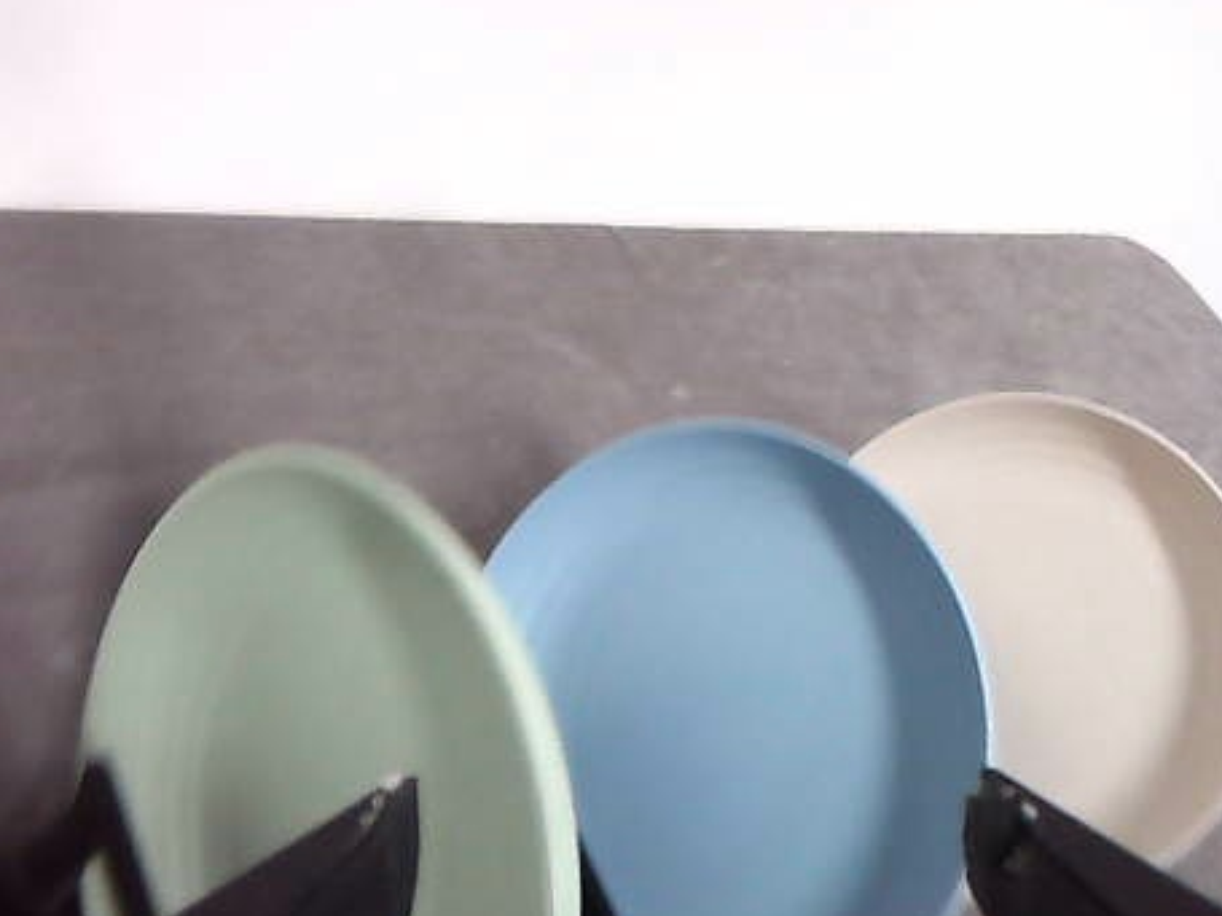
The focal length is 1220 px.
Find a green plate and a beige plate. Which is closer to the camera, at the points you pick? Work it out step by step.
Green plate: pixel (310, 646), depth ≈ 33.5 cm
Beige plate: pixel (1102, 565), depth ≈ 50.1 cm
Compare the depths: 33.5 < 50.1
Closer to the camera: green plate
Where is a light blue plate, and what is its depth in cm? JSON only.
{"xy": [745, 627], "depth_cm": 41.0}
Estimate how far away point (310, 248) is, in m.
0.613
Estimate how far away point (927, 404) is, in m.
0.747
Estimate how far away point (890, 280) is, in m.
0.824
